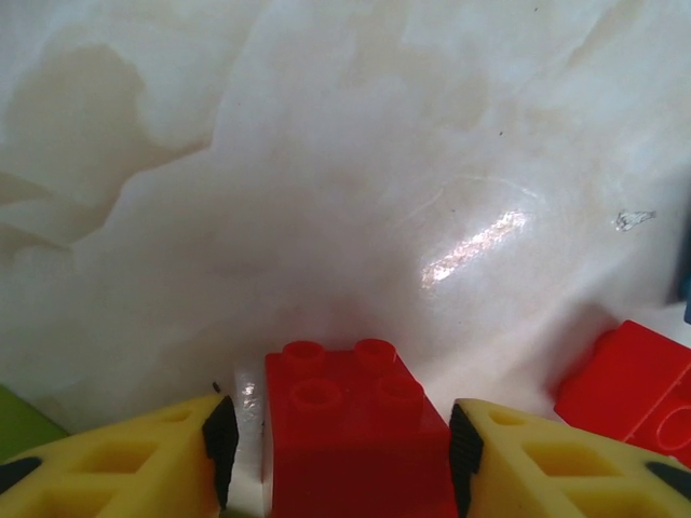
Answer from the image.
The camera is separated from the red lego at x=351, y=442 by 2.8 inches.
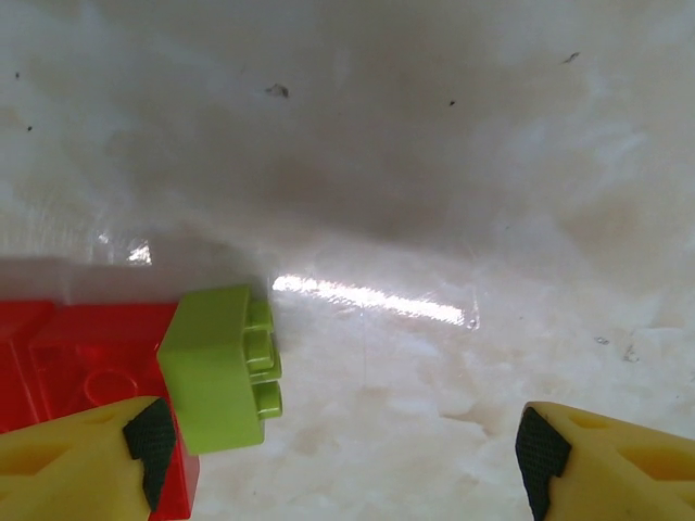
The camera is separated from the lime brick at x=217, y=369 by 3.9 inches.
